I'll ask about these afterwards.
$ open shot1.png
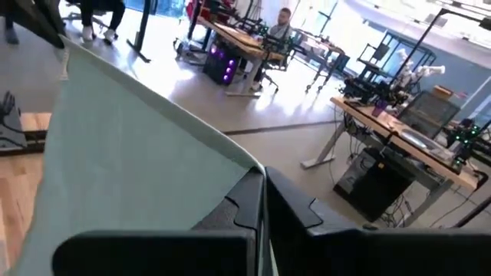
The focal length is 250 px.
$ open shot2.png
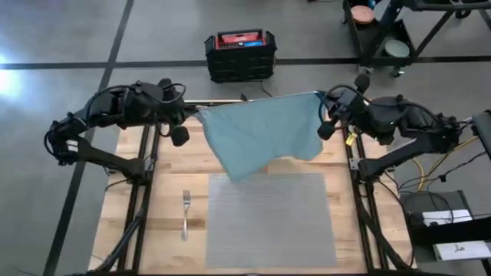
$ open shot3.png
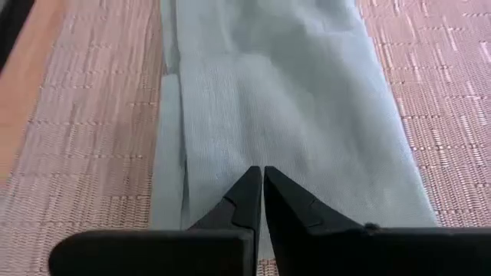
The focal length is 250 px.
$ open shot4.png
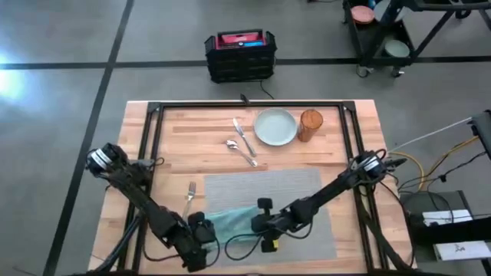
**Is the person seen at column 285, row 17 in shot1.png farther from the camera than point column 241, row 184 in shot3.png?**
Yes

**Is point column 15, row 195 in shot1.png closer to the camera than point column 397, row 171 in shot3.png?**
No

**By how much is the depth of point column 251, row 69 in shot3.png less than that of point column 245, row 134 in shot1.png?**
2.66 metres

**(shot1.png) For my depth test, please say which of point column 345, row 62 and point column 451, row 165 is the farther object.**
Point column 345, row 62

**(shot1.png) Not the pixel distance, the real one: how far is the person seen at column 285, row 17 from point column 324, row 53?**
1.19 metres

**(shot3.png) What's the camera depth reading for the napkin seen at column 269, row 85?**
0.15 metres

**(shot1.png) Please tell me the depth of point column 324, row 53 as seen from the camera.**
4.77 metres

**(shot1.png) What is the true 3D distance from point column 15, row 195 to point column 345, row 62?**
5.04 metres

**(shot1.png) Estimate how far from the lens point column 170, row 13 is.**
4.78 metres

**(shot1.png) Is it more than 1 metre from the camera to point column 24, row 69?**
Yes

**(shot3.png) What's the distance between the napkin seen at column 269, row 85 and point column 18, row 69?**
0.16 metres

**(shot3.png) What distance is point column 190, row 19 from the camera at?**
0.17 metres

